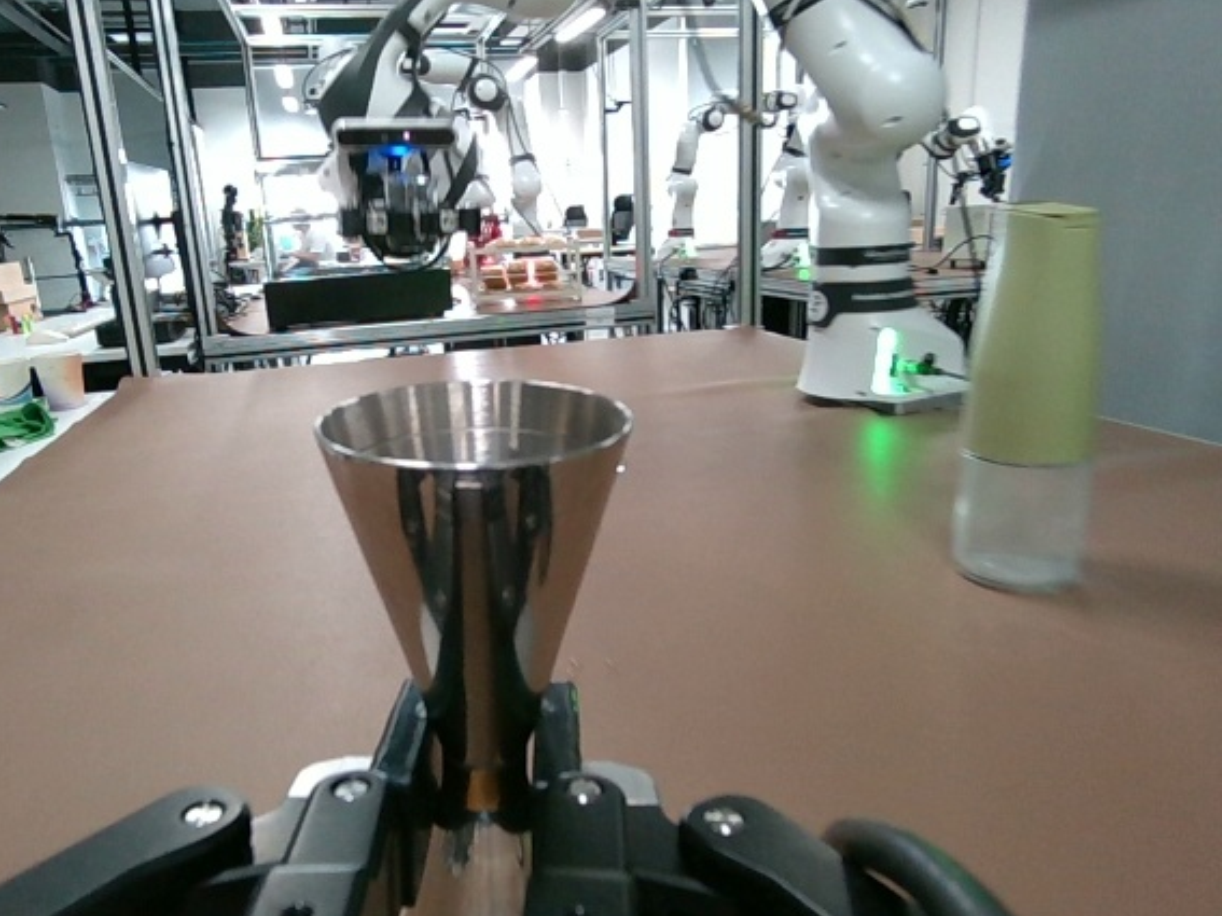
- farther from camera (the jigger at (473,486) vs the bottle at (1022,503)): bottle
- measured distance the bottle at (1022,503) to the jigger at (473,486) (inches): 20.0
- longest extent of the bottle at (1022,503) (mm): 233
